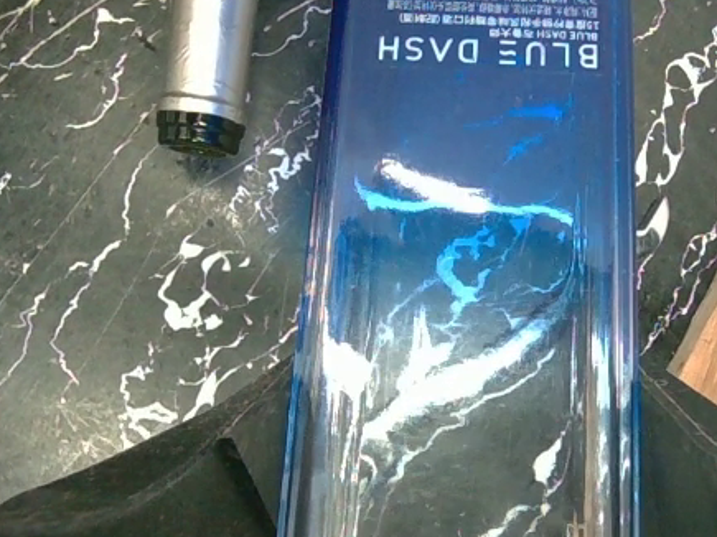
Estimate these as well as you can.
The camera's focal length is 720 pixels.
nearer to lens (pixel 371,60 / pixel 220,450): pixel 220,450
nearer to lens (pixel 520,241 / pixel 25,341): pixel 520,241
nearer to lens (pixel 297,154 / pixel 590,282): pixel 590,282
